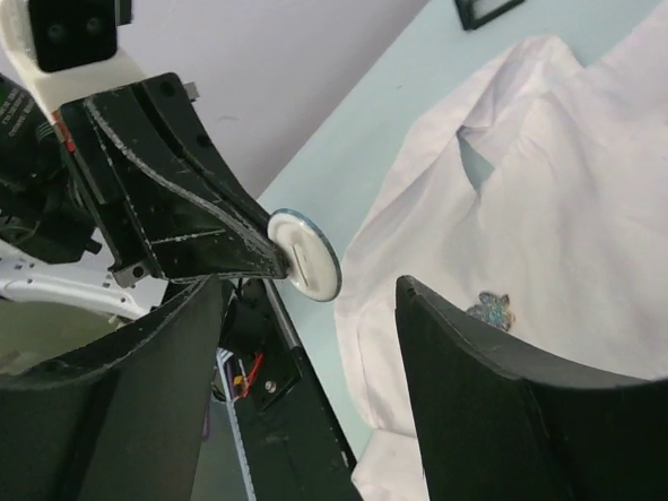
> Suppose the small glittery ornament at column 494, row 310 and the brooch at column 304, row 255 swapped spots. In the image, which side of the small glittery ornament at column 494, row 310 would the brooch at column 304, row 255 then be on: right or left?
Right
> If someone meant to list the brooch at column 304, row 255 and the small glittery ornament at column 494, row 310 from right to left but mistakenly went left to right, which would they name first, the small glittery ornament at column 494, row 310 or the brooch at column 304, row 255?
The brooch
